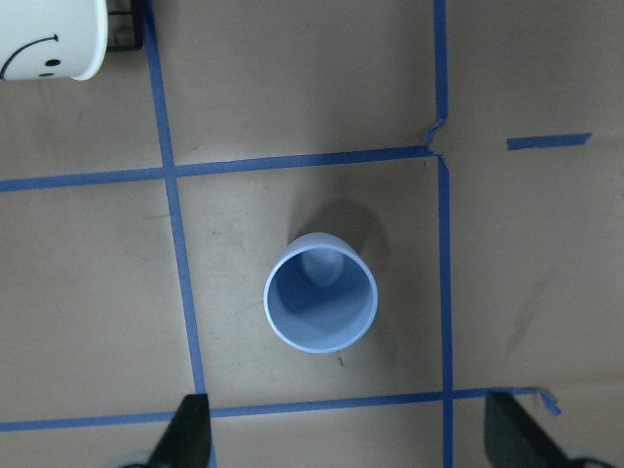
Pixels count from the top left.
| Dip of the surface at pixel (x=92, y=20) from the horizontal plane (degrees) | 29 |
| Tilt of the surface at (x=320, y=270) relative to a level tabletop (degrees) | 2 |
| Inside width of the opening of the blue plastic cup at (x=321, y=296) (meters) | 0.073 |
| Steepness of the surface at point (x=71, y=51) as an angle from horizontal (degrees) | 49 |
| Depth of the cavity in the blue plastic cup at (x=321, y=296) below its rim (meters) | 0.100 |
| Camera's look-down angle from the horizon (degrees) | 78 |
